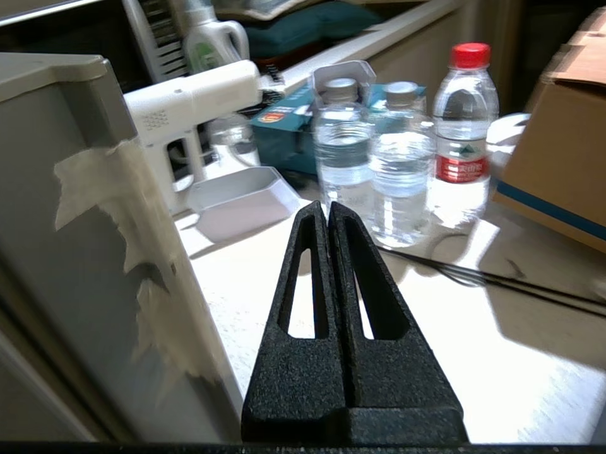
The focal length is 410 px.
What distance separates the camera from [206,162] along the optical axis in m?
0.69

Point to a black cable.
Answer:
(516, 284)

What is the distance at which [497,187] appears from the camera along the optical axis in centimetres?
47.8

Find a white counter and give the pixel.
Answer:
(240, 283)

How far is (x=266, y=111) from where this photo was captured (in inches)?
28.33

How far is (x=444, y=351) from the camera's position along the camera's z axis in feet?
1.23

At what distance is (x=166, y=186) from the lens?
0.63 meters

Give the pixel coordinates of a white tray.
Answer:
(243,201)
